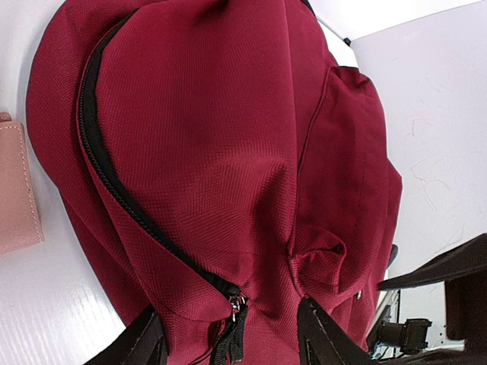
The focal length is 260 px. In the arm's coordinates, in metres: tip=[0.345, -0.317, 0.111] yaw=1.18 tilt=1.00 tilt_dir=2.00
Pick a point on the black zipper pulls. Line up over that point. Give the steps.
Black zipper pulls: at (234, 331)
Spot straight below the gripper: (224, 305)
Error right in the picture ≈ 0.008 m
Error up in the picture ≈ -0.015 m
Picture right, in the arm's axes = (cos(yaw), sin(yaw)) = (cos(1.18), sin(1.18)) = (0.381, 0.925)
Picture up, in the arm's axes = (-sin(yaw), cos(yaw)) = (-0.925, 0.381)
Move = error right × picture right + error up × picture up = 0.008 × (0.381, 0.925) + (-0.015) × (-0.925, 0.381) = (0.017, 0.002) m
Target = tip + move = (0.345, -0.317) + (0.017, 0.002) = (0.362, -0.315) m
Distance to move = √(0.017² + 0.002²) = 0.017 m
Lined up before the move (within 0.02 m)? 0.017 < 0.02, so yes
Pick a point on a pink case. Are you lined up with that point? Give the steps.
Pink case: at (15, 191)
Spot straight below the gripper: (224, 305)
Error right in the picture ≈ -0.082 m
Error up in the picture ≈ 0.046 m
Picture right, in the arm's axes = (cos(yaw), sin(yaw)) = (cos(1.18), sin(1.18)) = (0.381, 0.925)
Picture up, in the arm's axes = (-sin(yaw), cos(yaw)) = (-0.925, 0.381)
Move = error right × picture right + error up × picture up = -0.082 × (0.381, 0.925) + 0.046 × (-0.925, 0.381) = (-0.074, -0.058) m
Target = tip + move = (0.345, -0.317) + (-0.074, -0.058) = (0.271, -0.375) m
Distance to move = √((-0.074)² + (-0.058)²) = 0.094 m
Lined up (within 0.02 m)? 0.094 ≥ 0.02, so no
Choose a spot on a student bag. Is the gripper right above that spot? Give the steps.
Student bag: at (229, 152)
Spot straight below the gripper: (224, 305)
Error right in the picture ≈ 0.003 m
Error up in the picture ≈ 0.066 m
Picture right, in the arm's axes = (cos(yaw), sin(yaw)) = (cos(1.18), sin(1.18)) = (0.381, 0.925)
Picture up, in the arm's axes = (-sin(yaw), cos(yaw)) = (-0.925, 0.381)
Move = error right × picture right + error up × picture up = 0.003 × (0.381, 0.925) + 0.066 × (-0.925, 0.381) = (-0.060, 0.028) m
Target = tip + move = (0.345, -0.317) + (-0.060, 0.028) = (0.285, -0.289) m
Distance to move = √((-0.060)² + 0.028²) = 0.066 m
Lined up (within 0.02 m)? 0.066 ≥ 0.02, so no
